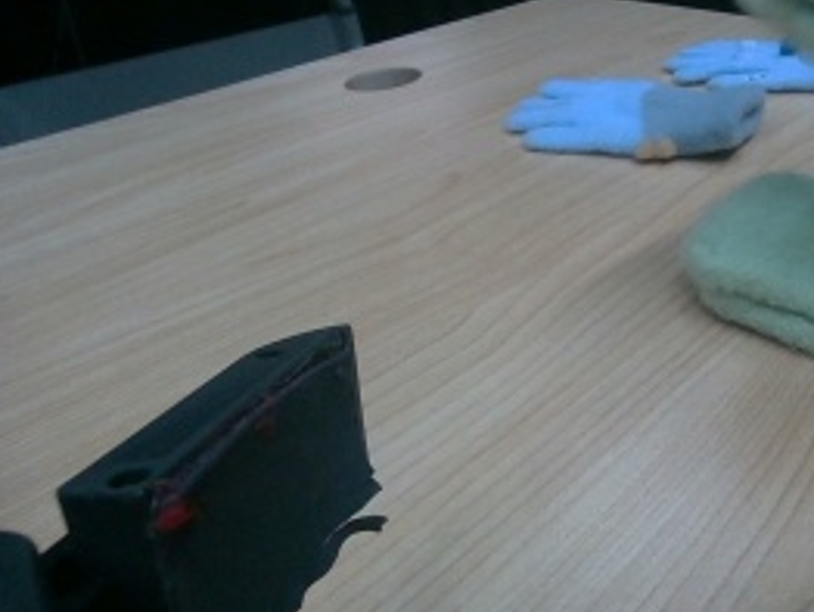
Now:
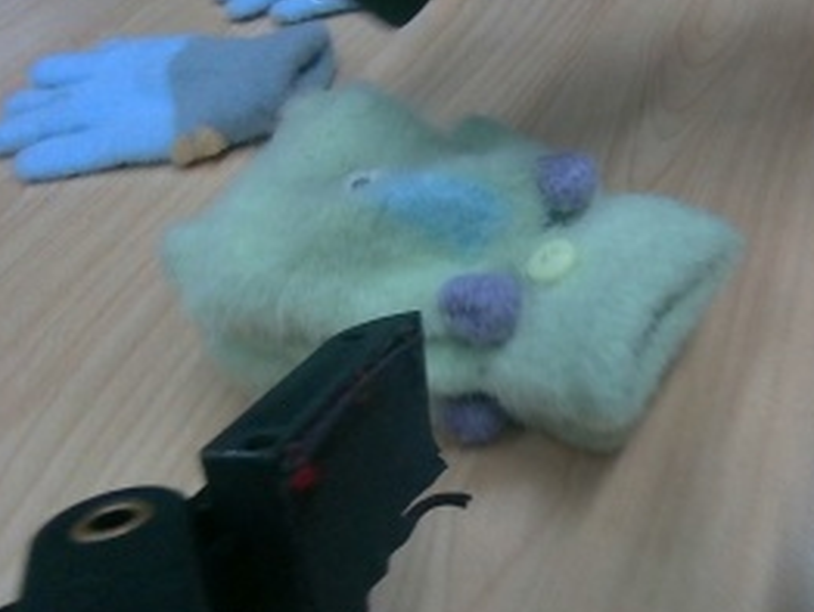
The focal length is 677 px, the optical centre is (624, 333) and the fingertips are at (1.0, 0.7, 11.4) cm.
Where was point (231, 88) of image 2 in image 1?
[691, 116]
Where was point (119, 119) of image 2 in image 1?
[601, 123]
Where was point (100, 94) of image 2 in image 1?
[590, 106]
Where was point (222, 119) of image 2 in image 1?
[680, 134]
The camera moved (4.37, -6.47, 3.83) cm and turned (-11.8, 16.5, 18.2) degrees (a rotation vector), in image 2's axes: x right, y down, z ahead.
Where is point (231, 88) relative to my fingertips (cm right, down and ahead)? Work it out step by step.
Same point in image 1: (691, 116)
Lens distortion: small
Corrected for the turn = (691, 116) rotated by (11.8, -16.5, -18.2) degrees = (388, -38)
Shift in x = 388 - 231 = 157 px
Pixels from centre = 388 - 624 = -236 px
Depth = (focal length * move right - pixels from centre * move ahead) / shift = (677 * 4.37 - (-236) * 3.83) / 157 = (2958.49 - (-903.88)) / 157 = 3862.37 / 157 = 24.6 cm
Right of the camera ≈ -14.4 cm
Down from the camera ≈ -9.0 cm
From the fingertips = (right, down, depth) - fingertips = (-14.4, -9.0, 24.6) - (1.0, 0.7, 11.4) = (-15.4, -9.7, 13.2) cm
Between the fingers? no
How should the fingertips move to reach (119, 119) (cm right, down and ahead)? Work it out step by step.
Same point in image 1: (601, 123)
Lens distortion: small
Corrected for the turn = (601, 123) rotated by (11.8, -16.5, -18.2) degrees = (287, -8)
Shift in x = 287 - 119 = 168 px
Pixels from centre = 287 - 624 = -337 px
Depth = (focal length * move right - pixels from centre * move ahead) / shift = (677 * 4.37 - (-337) * 3.83) / 168 = (2958.49 - (-1290.71)) / 168 = 4249.2 / 168 = 25.3 cm
Right of the camera ≈ -19.1 cm
Down from the camera ≈ -8.1 cm
From the fingertips = (right, down, depth) - fingertips = (-19.1, -8.1, 25.3) - (1.0, 0.7, 11.4) = (-20.1, -8.8, 13.9) cm
Between the fingers? no
